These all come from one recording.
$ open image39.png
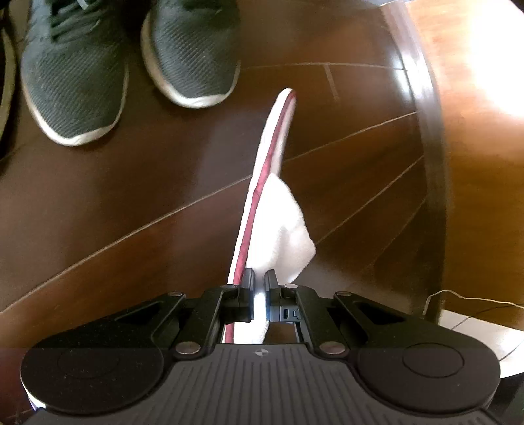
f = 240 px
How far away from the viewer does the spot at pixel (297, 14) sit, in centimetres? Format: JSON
{"answer_cm": 24.7}
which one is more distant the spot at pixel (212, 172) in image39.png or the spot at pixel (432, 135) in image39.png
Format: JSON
{"answer": "spot at pixel (432, 135) in image39.png"}
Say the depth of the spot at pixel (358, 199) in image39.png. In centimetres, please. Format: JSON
{"answer_cm": 36.0}
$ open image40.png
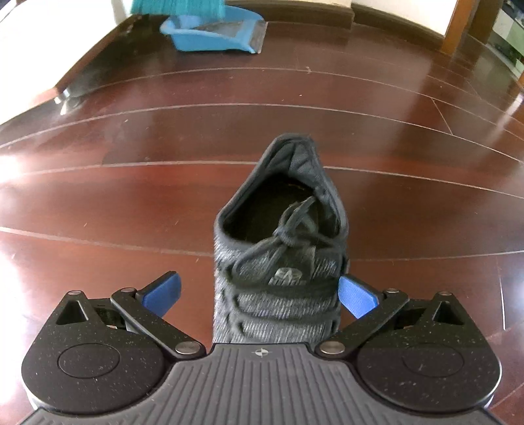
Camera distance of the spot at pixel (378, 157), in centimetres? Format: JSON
{"answer_cm": 27.6}
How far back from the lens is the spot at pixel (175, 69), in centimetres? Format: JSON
{"answer_cm": 36.7}
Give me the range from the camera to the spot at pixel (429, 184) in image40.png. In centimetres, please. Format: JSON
{"answer_cm": 26.1}
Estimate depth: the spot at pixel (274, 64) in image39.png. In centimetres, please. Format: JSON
{"answer_cm": 24.3}
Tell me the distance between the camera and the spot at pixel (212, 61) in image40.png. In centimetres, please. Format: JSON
{"answer_cm": 37.8}
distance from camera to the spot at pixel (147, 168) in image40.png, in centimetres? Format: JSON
{"answer_cm": 26.6}
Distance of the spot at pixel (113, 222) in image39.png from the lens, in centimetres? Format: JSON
{"answer_cm": 18.1}
